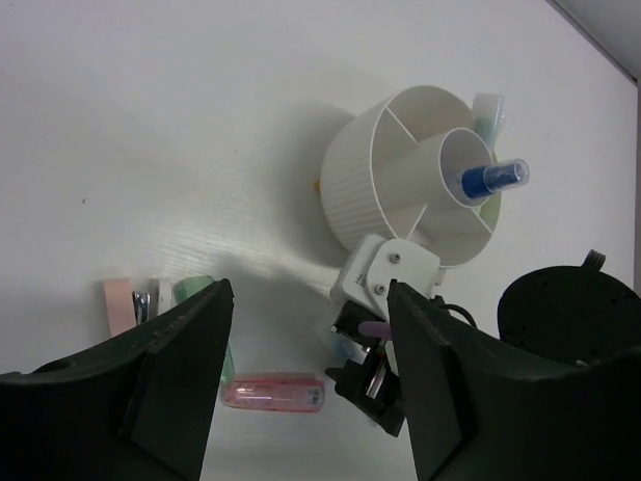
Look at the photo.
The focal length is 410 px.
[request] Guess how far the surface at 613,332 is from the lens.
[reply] 162 mm.
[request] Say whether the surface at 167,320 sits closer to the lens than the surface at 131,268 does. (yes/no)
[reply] Yes.
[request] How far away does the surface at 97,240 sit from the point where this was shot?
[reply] 278 mm.
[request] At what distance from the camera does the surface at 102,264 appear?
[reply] 279 mm.
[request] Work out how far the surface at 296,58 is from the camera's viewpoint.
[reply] 374 mm.
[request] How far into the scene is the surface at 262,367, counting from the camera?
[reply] 330 mm.
